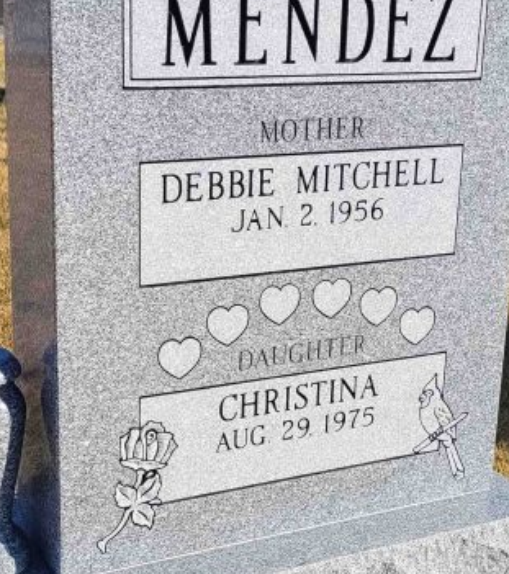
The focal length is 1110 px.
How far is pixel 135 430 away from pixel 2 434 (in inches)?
10.8

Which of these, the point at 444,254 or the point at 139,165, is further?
the point at 444,254

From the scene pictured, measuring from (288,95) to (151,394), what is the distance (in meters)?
0.67

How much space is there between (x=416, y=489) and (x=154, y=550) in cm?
70

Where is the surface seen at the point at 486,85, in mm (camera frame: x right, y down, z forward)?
(521, -451, 2532)

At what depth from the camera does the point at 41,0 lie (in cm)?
199

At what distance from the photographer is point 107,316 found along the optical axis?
2.18 m

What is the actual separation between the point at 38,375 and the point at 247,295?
1.53 ft

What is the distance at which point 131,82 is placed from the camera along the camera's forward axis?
6.82 feet

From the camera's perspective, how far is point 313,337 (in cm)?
247

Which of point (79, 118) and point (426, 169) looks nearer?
point (79, 118)

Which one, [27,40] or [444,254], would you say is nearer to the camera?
[27,40]

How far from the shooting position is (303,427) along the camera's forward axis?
2500 mm

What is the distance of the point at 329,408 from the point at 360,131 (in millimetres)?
623

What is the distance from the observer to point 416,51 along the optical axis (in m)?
2.41

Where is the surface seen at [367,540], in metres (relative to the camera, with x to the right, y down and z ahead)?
(0.26, 0.57, 2.51)

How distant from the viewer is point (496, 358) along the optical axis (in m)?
2.76

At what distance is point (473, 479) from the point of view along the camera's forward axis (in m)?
2.78

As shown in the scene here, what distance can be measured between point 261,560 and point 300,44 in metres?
1.09

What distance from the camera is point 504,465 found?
3.77 m

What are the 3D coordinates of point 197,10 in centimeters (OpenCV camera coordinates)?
(-11, -52, 212)
